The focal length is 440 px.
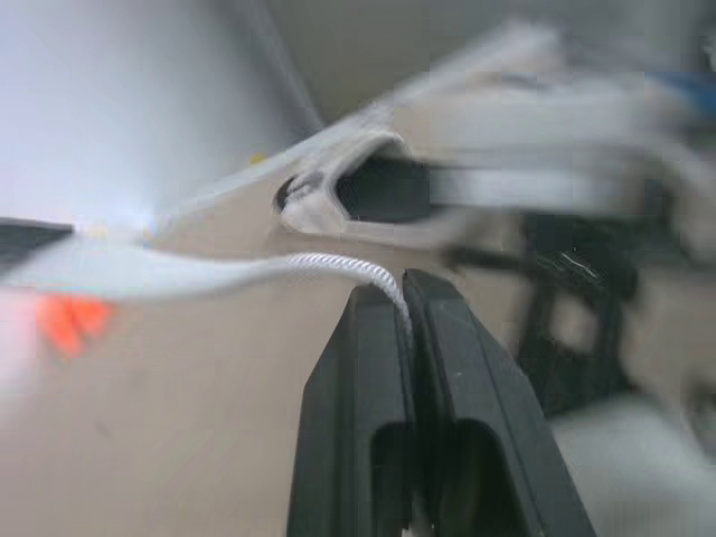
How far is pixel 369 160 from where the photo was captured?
41.3 centimetres

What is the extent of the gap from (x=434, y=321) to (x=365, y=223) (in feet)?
0.946

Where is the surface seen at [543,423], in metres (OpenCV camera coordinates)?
(0.025, 0.022, 0.060)

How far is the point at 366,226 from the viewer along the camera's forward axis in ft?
1.168

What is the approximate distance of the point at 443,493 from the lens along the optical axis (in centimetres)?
6.3

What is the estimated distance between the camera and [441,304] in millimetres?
74

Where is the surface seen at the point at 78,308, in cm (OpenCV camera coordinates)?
(-40.2, 6.0, 62.6)

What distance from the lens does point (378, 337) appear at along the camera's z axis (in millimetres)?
68

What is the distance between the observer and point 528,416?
0.197 ft

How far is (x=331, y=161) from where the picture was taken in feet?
1.341

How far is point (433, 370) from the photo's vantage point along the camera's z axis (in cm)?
6.5

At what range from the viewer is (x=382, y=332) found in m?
0.069

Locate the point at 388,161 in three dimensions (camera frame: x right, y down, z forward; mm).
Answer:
(27, -96, 405)
